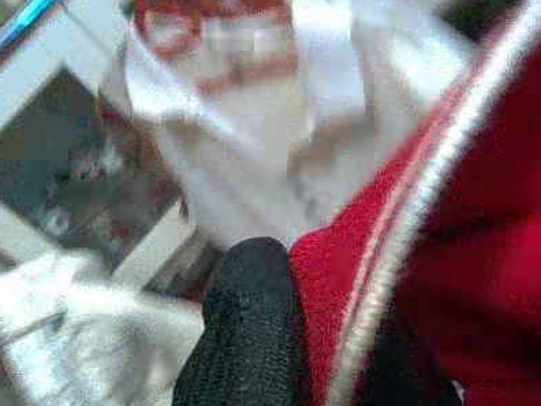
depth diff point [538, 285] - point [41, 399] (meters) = -0.259
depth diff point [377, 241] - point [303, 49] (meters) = -0.385
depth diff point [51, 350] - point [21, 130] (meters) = -0.543
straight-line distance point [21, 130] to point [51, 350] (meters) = 0.638
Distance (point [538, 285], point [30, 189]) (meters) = 0.948
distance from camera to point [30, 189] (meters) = 0.920
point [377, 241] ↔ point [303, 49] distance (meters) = 0.405
